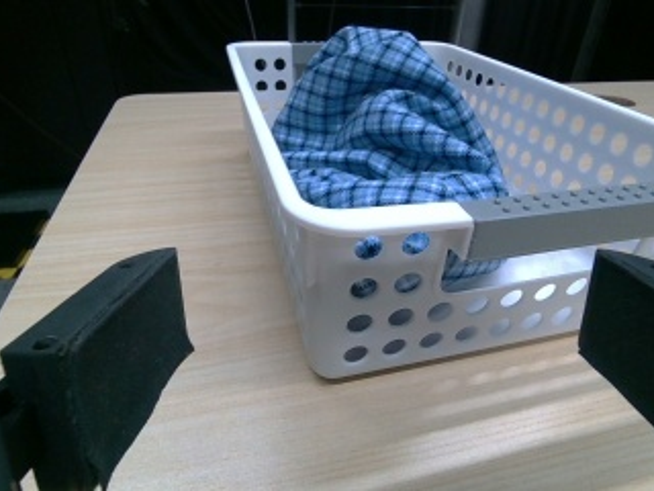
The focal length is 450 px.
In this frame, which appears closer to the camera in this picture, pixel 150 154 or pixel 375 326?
pixel 375 326

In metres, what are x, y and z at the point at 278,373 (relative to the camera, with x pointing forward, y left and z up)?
(0.165, 0.018, -0.047)

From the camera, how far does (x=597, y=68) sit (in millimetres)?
1442

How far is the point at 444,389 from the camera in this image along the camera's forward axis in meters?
0.160

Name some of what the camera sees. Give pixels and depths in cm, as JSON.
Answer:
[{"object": "blue checked cloth", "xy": [385, 134], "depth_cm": 20.4}]

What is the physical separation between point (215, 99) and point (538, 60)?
268.6cm

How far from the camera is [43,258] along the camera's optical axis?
224 mm

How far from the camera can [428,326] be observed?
152 millimetres

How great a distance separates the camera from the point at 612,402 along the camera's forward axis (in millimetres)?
155

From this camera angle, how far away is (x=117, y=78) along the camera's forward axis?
4.864ft

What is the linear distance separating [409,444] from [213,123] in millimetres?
339

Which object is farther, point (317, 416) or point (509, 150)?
point (509, 150)

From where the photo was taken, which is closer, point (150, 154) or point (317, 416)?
point (317, 416)

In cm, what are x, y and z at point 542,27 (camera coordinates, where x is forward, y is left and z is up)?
(247.0, -123.1, 124.2)

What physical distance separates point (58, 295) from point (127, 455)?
0.312ft

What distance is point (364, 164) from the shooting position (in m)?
0.208

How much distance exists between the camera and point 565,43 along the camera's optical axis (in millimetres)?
2531

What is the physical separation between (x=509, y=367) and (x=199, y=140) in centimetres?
29.5
